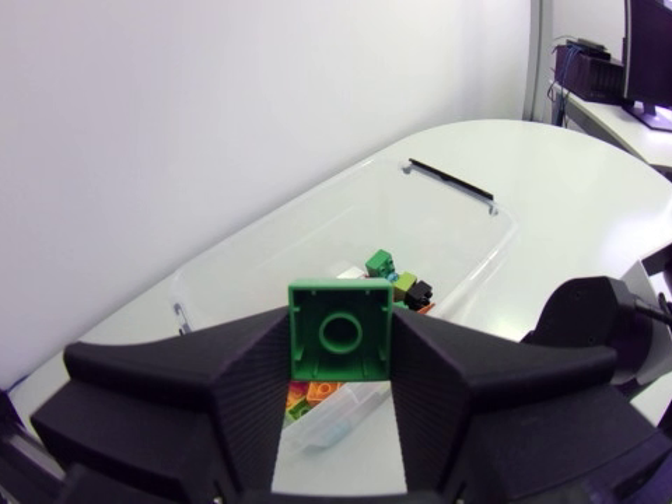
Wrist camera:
<question>Of the two, the point at (x=297, y=459) and the point at (x=154, y=282), which one is farther back?</question>
<answer>point at (x=154, y=282)</answer>
<question>At what distance from the camera does the point at (x=436, y=91) appear? Answer in centimeters.</question>
<answer>77.8</answer>
<question>The point at (x=275, y=128) — depth? Answer in centimeters.</question>
<answer>53.8</answer>
